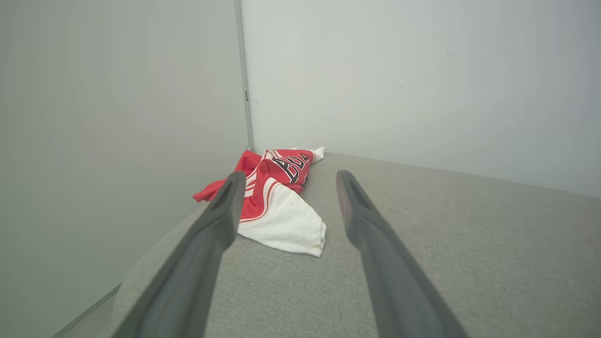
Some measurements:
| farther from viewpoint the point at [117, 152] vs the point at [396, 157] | point at [396, 157] |
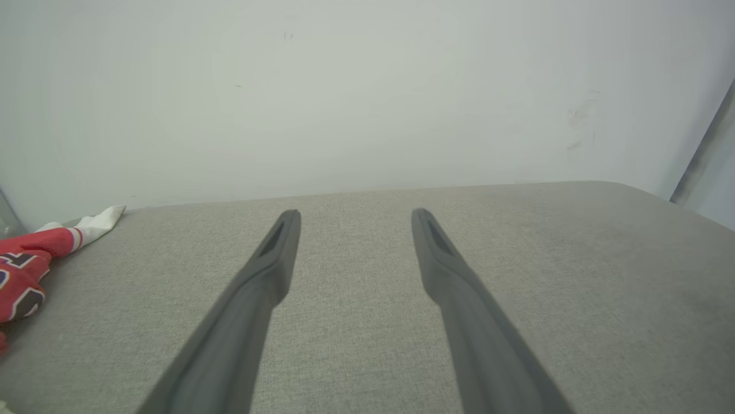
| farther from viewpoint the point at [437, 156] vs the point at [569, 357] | point at [437, 156] |
